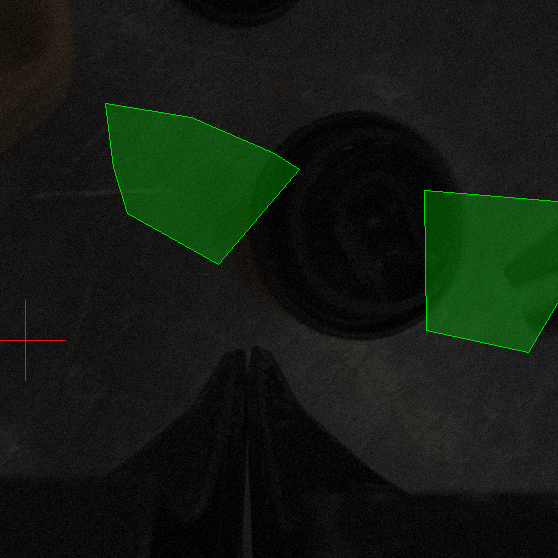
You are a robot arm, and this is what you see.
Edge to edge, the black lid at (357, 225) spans 83 mm.
